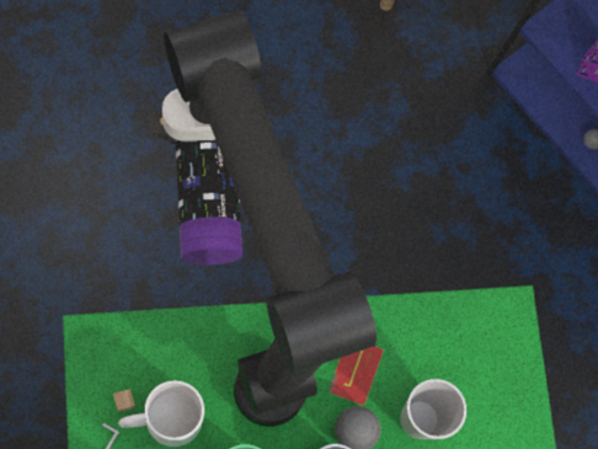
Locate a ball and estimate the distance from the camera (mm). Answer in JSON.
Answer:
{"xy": [357, 428], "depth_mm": 1564}

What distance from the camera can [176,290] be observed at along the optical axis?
2378 millimetres

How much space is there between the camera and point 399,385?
5.415 ft

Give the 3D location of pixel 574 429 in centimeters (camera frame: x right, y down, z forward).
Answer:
(55.8, 41.8, 238.3)

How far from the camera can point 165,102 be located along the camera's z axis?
1.362m

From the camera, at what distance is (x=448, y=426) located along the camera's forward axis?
1.578m

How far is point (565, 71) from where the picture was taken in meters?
2.363

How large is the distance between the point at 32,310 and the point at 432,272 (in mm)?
830

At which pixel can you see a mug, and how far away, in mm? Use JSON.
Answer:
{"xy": [170, 413], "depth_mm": 1600}

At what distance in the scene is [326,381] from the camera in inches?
64.60

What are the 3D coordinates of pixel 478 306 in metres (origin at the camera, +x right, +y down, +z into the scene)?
(0.258, 0.120, 1.696)

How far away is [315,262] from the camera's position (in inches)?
43.59

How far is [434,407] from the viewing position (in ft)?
5.367
